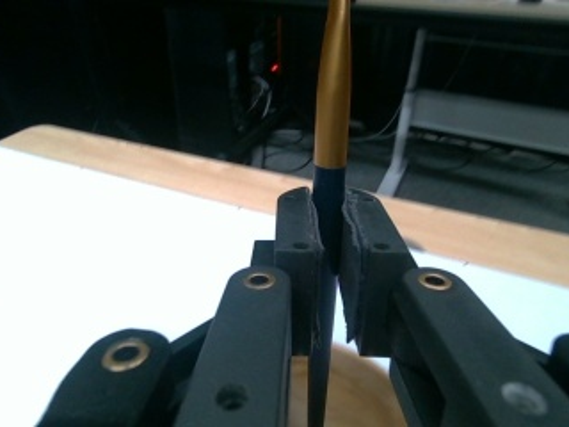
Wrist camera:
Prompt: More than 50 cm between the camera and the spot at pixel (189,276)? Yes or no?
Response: no

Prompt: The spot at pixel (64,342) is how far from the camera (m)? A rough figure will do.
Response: 0.25 m

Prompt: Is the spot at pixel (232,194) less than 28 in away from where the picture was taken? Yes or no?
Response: yes

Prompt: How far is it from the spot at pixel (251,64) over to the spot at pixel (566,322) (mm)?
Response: 1723 mm

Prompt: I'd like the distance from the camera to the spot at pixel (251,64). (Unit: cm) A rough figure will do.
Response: 176 cm

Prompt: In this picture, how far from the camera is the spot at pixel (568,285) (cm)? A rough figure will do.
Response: 30 cm

